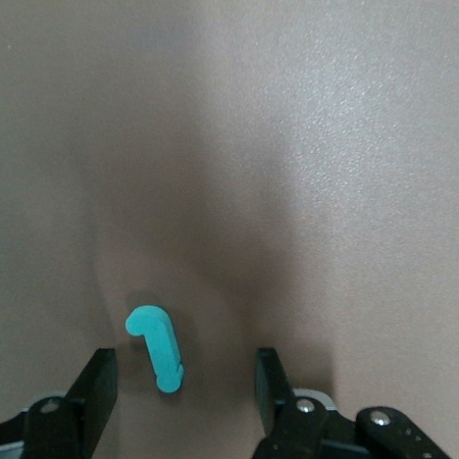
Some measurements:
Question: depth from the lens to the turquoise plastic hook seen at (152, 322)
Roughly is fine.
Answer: 146 mm

